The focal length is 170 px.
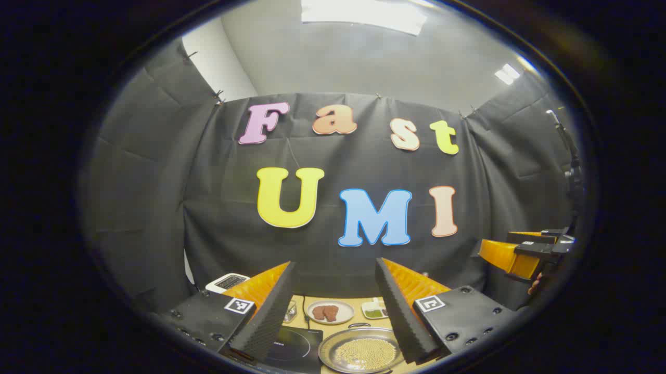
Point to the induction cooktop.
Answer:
(294, 345)

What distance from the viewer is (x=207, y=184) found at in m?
0.799

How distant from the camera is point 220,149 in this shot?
86.6cm

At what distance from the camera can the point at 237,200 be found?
80.2 centimetres

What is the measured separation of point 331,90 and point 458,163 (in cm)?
228.6

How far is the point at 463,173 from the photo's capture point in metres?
0.902

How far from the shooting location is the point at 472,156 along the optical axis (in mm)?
926

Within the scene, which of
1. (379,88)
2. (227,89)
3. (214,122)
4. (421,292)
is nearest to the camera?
(421,292)

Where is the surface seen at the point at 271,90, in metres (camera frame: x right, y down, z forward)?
(-1.074, -1.996, 2.290)

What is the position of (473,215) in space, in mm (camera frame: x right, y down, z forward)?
(970, 202, 828)

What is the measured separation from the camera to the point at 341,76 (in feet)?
6.391

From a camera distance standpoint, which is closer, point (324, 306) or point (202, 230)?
point (324, 306)

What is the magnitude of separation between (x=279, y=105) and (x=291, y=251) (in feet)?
3.379

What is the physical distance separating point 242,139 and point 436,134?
51.80 inches

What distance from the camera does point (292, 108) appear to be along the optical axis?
958 millimetres

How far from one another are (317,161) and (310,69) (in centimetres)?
211.4

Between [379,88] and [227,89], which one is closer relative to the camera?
[227,89]

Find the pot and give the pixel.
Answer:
[361, 350]

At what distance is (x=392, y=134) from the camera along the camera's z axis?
3.088ft
